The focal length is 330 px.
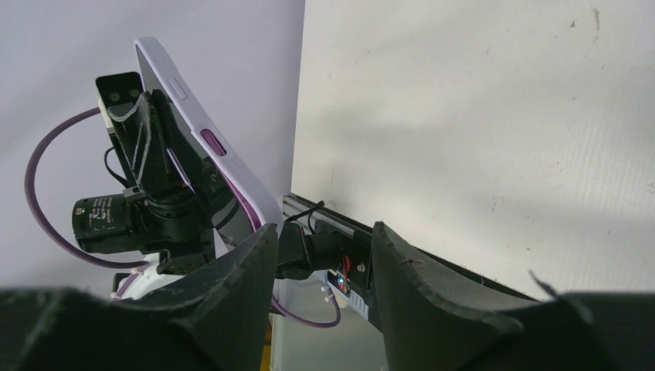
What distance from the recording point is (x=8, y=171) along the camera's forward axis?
606 mm

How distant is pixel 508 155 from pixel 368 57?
0.299m

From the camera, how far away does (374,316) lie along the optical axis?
494mm

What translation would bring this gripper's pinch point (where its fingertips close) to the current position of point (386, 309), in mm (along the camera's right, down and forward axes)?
(21, 23, -36)

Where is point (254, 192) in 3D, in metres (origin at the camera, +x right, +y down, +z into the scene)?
(-0.037, 0.002, 0.166)

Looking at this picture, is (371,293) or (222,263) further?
(371,293)

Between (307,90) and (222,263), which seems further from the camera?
(307,90)

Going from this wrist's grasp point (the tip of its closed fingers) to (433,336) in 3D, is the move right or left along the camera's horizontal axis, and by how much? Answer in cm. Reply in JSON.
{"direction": "right", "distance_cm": 2.2}

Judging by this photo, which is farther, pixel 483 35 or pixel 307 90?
pixel 307 90

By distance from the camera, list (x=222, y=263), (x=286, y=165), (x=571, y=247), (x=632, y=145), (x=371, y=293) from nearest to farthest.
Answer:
1. (x=222, y=263)
2. (x=632, y=145)
3. (x=571, y=247)
4. (x=371, y=293)
5. (x=286, y=165)

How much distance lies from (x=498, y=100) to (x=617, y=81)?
0.095m

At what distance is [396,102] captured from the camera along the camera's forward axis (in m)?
0.463

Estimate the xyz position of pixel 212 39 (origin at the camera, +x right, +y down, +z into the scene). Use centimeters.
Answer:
(-24.9, -32.3, 71.7)

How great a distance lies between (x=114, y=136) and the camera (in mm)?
298

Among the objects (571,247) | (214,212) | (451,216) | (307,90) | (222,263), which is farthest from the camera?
(307,90)

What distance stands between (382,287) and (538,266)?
23.4 cm

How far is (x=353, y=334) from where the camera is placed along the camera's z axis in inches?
21.78

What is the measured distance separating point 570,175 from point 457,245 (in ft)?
0.437

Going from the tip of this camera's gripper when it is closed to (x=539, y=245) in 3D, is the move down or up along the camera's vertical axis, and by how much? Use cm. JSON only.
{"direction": "down", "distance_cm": 3.1}

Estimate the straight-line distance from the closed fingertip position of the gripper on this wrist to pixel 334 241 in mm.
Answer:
435

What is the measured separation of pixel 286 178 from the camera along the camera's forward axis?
33.78 inches

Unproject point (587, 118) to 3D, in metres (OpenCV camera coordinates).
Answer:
(0.200, -0.054, 0.255)

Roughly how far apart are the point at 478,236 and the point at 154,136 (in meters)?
0.308

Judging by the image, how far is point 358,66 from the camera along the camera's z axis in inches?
21.88

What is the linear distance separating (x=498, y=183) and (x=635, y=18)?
0.501ft

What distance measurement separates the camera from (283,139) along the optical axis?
829 mm

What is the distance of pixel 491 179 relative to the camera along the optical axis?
12.92 inches
